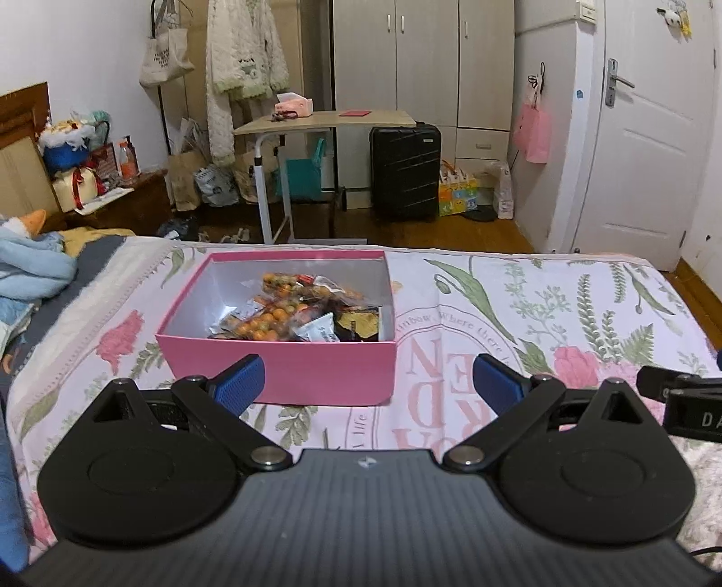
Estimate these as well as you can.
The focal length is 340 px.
Has the wardrobe @ (424, 90) got more than 0.7m of space between it and the camera?
1. Yes
2. No
Answer: 1
How far back from the lens is the point at (286, 145)?
1. 1.16m
2. 1.82m
Answer: 2
Estimate the real-world distance between the wardrobe @ (424, 90) and the point at (286, 145).
1. 1.65m
2. 0.84m
Answer: 2
